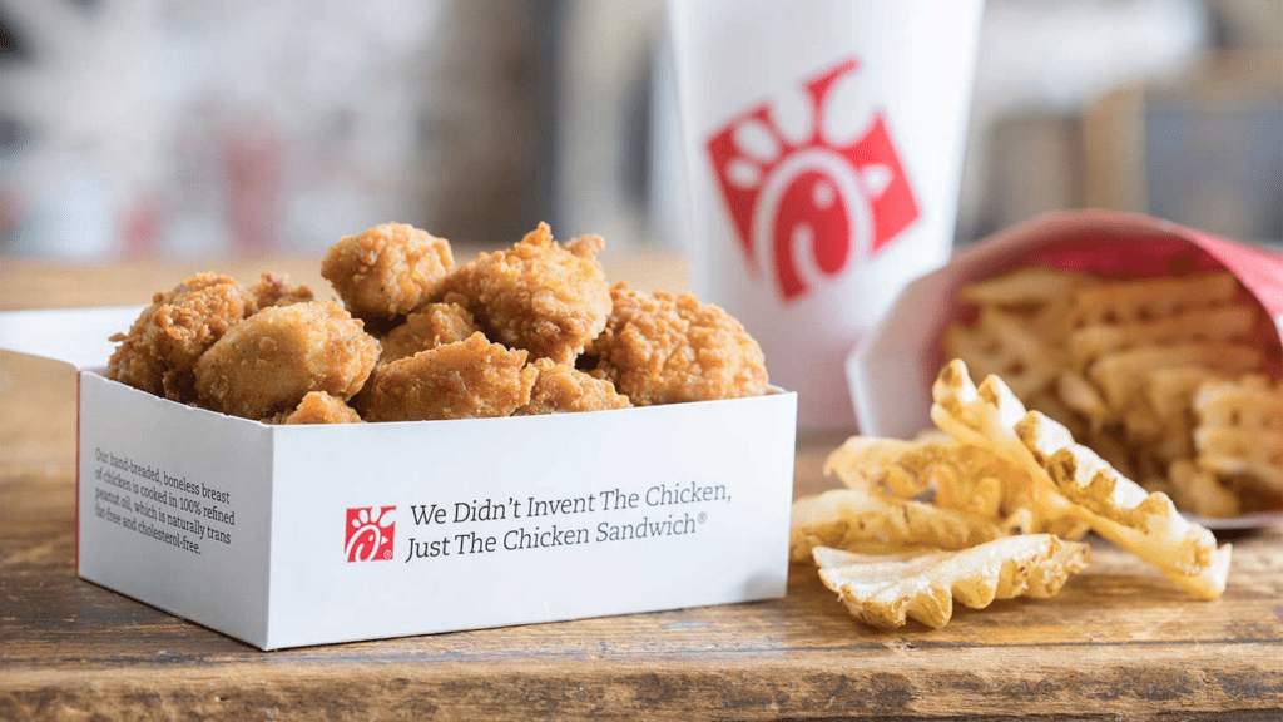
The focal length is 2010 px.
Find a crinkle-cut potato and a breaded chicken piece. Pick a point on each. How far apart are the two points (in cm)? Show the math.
Crinkle-cut potato: pixel (1080, 480), depth ≈ 45.1 cm
Breaded chicken piece: pixel (285, 360), depth ≈ 41.6 cm
Offset across the image ≈ 17.4 cm
Depth offset = 45.1 - 41.6 = 3.5 cm
Distance = √(offset across the image² + depth offset²) = √(17.4² + 3.5²) = 17.7 cm
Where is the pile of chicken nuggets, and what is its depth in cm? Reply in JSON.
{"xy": [435, 337], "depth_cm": 43.6}
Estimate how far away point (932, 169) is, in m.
0.653
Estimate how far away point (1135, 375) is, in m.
0.578
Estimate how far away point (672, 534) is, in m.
0.448
